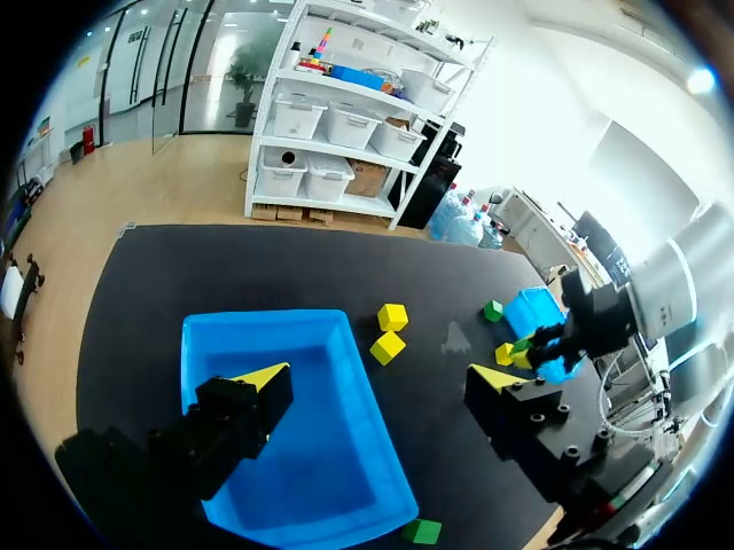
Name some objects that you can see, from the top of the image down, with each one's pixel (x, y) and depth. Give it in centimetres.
- small blue bin: [350, 76]; 94.4 cm
- white plastic storage box: [422, 89]; 109.3 cm
- white plastic storage box: [298, 116]; 103.2 cm
- white plastic storage box: [349, 126]; 118.4 cm
- white plastic storage box: [391, 141]; 134.2 cm
- white storage shelf: [319, 143]; 118.7 cm
- white plastic storage box: [328, 177]; 139.2 cm
- white plastic storage box: [276, 179]; 128.4 cm
- cardboard box: [368, 181]; 166.3 cm
- white storage shelf: [380, 205]; 176.4 cm
- clear plastic water bottle: [467, 229]; 169.3 cm
- small blue bin: [532, 308]; 42.8 cm
- green cube: [493, 311]; 44.6 cm
- yellow cube: [391, 316]; 33.3 cm
- yellow cube: [388, 346]; 29.8 cm
- yellow cube: [504, 352]; 38.1 cm

